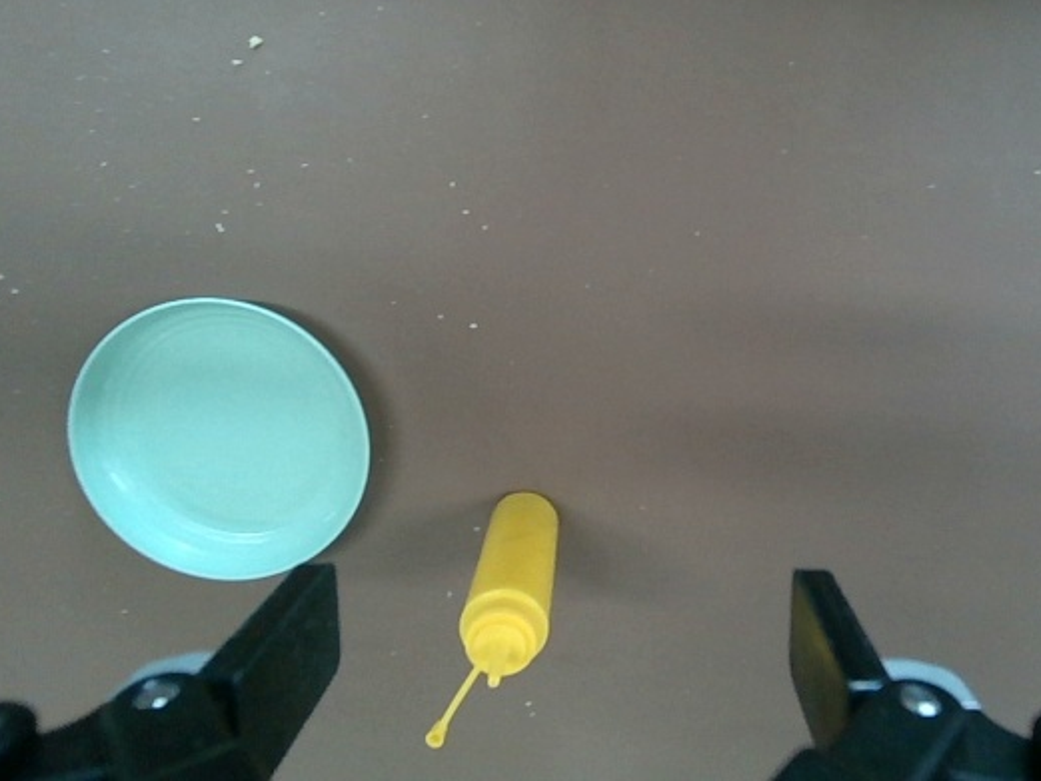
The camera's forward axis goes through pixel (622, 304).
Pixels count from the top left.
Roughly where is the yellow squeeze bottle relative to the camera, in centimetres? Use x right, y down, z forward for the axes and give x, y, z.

(-6.2, 16.9, 40.4)

